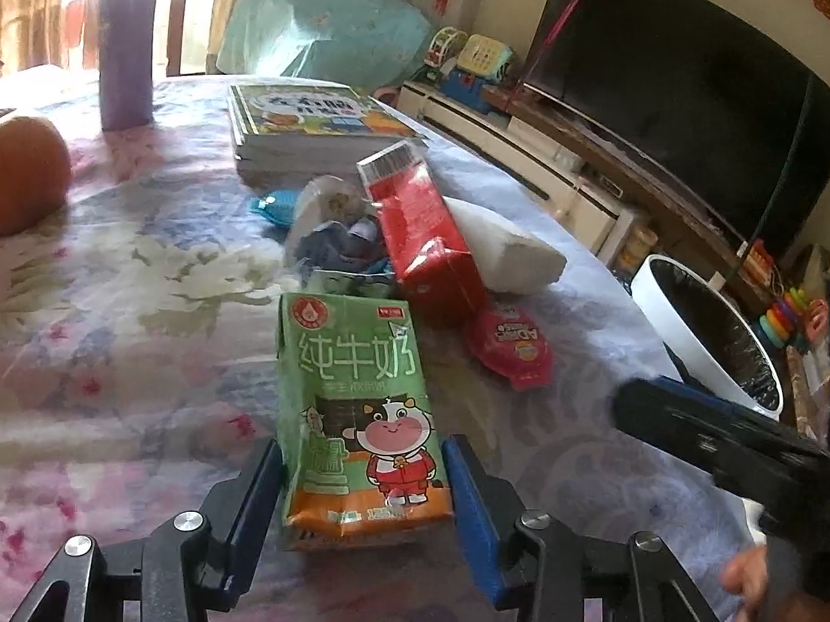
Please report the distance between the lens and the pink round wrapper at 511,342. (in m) 0.176 m.
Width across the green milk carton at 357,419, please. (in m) Around 0.047 m, I'd say.
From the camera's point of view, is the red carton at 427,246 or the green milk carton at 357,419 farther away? The red carton is deeper.
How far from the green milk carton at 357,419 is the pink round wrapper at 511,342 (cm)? Approximately 9.6 cm.
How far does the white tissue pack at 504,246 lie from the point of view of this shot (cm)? Looks like 18.3 cm.
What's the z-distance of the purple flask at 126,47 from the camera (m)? I'd estimate 0.255 m.
